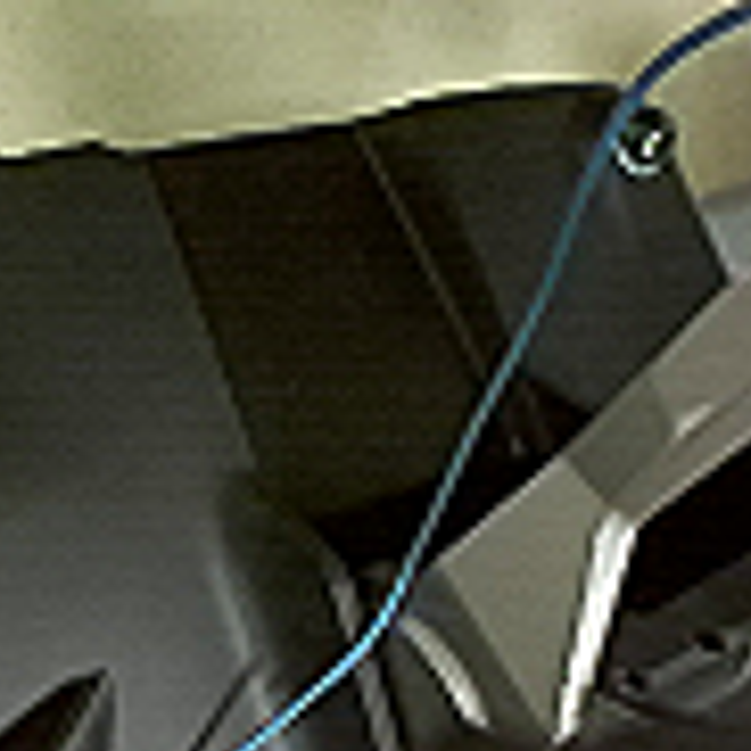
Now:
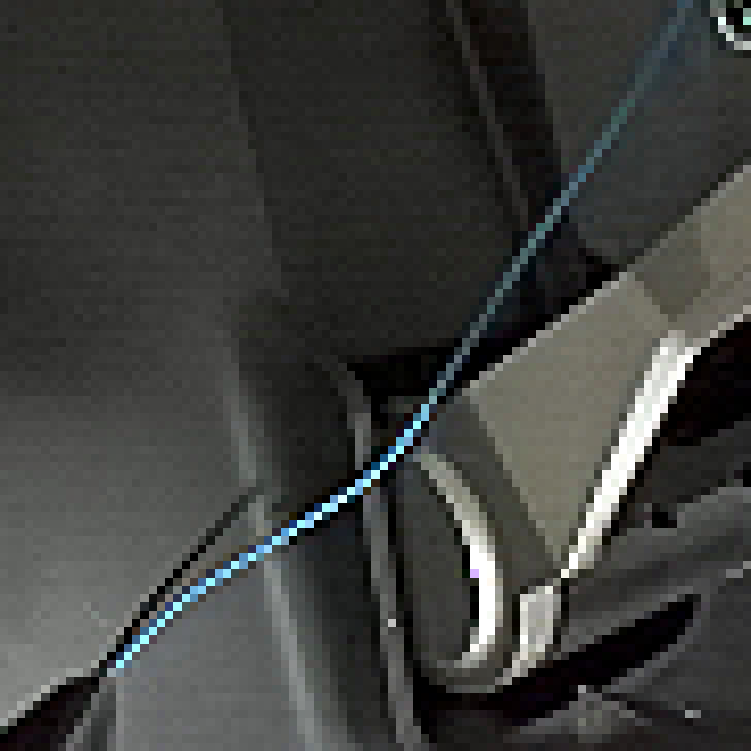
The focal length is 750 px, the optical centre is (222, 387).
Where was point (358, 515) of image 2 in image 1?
[354, 687]
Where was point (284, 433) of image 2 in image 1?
[273, 610]
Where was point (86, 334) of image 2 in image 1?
[74, 541]
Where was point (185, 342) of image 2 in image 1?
[169, 534]
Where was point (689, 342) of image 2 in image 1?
[626, 523]
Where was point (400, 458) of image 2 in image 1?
[385, 628]
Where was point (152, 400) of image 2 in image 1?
[143, 595]
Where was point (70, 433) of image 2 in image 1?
[68, 640]
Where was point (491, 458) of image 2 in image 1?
[467, 626]
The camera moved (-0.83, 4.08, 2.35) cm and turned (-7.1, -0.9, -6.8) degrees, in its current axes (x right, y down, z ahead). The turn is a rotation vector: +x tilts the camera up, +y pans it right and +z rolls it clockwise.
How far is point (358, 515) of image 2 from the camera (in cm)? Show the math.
In image 1: (354, 687)
Lens distortion: small
Corrected for the turn = (354, 687) rotated by (7.1, 0.9, 6.8) degrees = (331, 598)
Shift in y = 598 - 515 = 83 px
Pixels from centre = 598 - 387 = 211 px
Depth = (focal length × move down - pixels from centre × move ahead) / shift = (750 × 4.08 - 211 × 2.35) / 83 = (3060 - 495.85) / 83 = 2564.15 / 83 = 30.9 cm
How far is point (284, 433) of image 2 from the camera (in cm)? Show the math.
In image 1: (273, 610)
Lens distortion: small
Corrected for the turn = (273, 610) rotated by (7.1, 0.9, 6.8) degrees = (263, 517)
Shift in y = 517 - 433 = 84 px
Pixels from centre = 517 - 387 = 130 px
Depth = (focal length × move down - pixels from centre × move ahead) / shift = (750 × 4.08 - 130 × 2.35) / 84 = (3060 - 305.5) / 84 = 2754.5 / 84 = 32.8 cm
